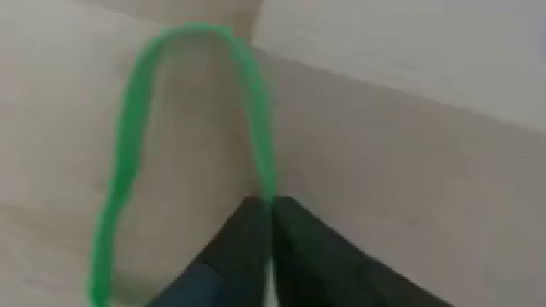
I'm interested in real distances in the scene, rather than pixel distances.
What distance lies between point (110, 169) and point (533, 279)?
10.3cm

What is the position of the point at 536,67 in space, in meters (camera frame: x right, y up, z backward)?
(0.057, 0.019, -0.110)

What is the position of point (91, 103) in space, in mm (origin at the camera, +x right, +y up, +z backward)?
(-38, 10, -97)

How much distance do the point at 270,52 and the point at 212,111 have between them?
1.7cm

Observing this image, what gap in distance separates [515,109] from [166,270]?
0.280ft

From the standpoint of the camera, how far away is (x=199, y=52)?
98 mm

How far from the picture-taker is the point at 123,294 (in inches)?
4.25

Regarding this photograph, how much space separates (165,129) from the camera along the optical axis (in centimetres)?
10.1

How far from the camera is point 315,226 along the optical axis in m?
0.087

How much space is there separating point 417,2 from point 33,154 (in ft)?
0.284

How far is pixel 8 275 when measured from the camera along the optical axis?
103mm

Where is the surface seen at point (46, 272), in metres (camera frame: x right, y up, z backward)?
(-0.050, -0.026, -0.104)

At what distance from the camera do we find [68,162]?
3.90 inches

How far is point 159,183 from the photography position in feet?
0.339

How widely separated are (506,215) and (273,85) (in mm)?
63

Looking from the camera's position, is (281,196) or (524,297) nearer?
(281,196)

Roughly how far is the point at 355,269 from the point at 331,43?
5.0cm

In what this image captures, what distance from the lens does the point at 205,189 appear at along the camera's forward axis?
0.344 feet

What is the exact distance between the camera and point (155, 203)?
0.104 metres

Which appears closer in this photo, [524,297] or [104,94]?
[104,94]
